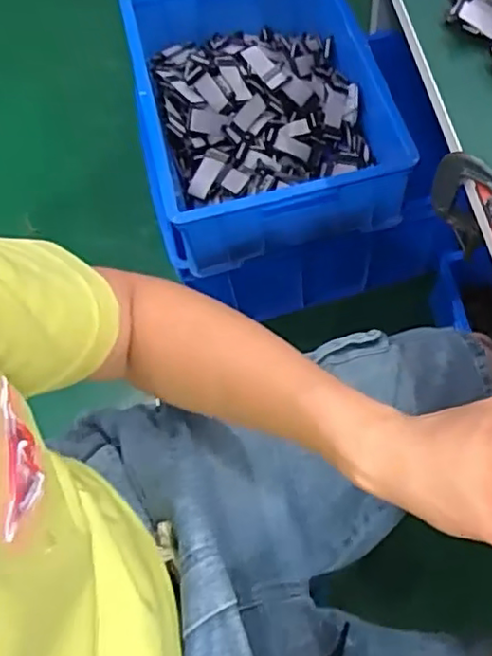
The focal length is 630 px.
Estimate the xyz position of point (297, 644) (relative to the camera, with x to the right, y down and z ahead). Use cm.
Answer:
(4.3, 23.1, 50.7)

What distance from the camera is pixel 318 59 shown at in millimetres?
1084

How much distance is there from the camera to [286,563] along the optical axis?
52.0 centimetres

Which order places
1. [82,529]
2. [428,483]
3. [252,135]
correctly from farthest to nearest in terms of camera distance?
1. [252,135]
2. [82,529]
3. [428,483]

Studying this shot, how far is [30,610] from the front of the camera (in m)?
0.30

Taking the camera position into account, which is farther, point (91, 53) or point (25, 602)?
point (91, 53)

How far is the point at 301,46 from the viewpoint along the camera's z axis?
1096 millimetres

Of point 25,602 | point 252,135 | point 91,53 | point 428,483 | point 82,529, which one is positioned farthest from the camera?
point 91,53

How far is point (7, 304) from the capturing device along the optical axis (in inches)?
14.25

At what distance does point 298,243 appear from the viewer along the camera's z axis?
98.3 centimetres

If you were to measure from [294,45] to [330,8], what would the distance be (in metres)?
0.10

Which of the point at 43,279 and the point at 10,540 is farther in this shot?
the point at 43,279

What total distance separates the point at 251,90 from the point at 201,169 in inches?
6.33

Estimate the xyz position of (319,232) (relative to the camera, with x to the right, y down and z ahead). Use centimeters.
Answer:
(11.6, -15.0, 95.1)

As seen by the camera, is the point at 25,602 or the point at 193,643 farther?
the point at 193,643

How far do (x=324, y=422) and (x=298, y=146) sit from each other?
73.5 cm

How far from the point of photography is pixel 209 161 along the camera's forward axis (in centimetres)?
99.7

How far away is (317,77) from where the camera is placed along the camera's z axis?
3.453 feet

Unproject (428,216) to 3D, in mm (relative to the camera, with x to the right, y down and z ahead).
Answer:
(310, -191, 1018)

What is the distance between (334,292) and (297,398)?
0.91 m

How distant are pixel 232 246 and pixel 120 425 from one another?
44.0cm

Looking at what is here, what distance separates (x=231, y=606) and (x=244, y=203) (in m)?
0.52

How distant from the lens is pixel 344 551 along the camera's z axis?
0.60 meters
